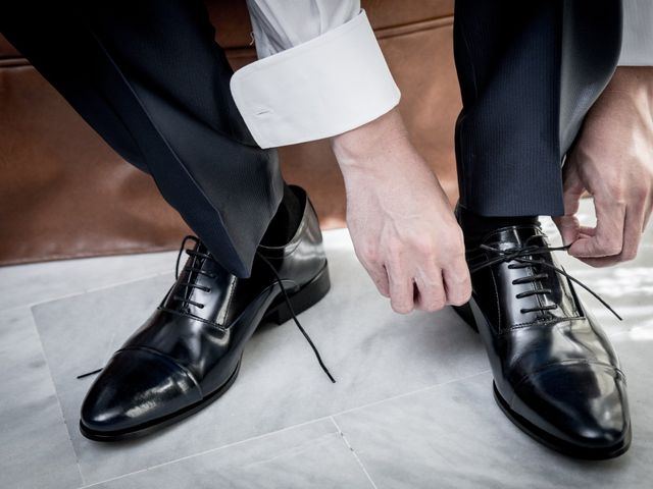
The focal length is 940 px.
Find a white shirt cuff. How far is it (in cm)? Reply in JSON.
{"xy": [316, 88], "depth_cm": 62.6}
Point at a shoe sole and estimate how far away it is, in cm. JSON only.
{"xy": [271, 314], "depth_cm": 84.0}
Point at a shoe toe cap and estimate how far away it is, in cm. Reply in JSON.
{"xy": [136, 392], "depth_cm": 70.3}
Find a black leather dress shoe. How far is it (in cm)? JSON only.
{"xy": [202, 334], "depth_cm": 74.1}
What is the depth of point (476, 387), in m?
0.738
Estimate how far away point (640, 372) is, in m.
0.731
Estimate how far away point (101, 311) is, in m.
0.907
